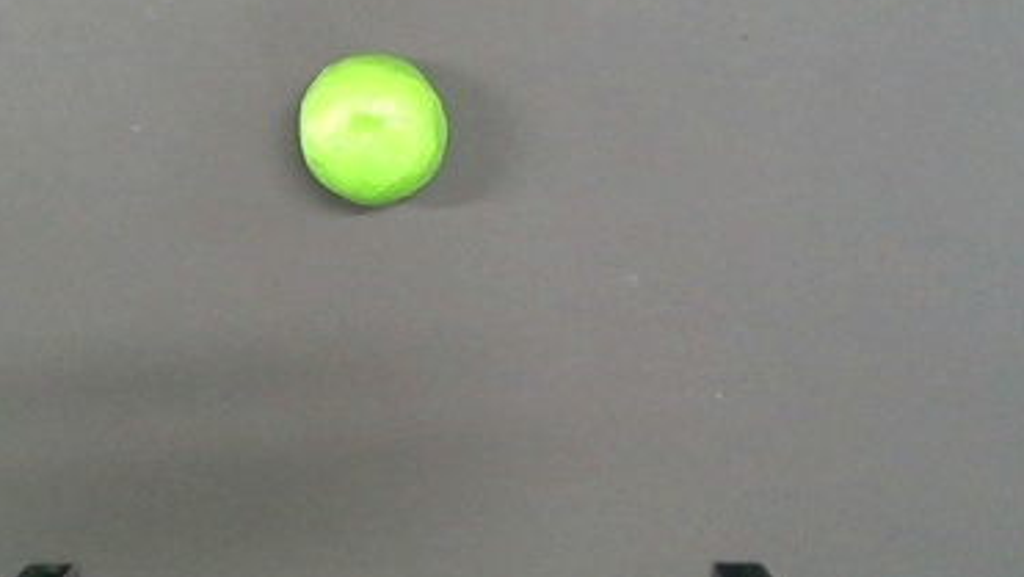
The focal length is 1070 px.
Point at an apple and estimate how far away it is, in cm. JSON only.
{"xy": [373, 131], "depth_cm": 52.8}
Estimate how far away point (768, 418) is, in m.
0.625
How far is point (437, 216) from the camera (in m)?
0.607
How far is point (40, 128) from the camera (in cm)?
60.3
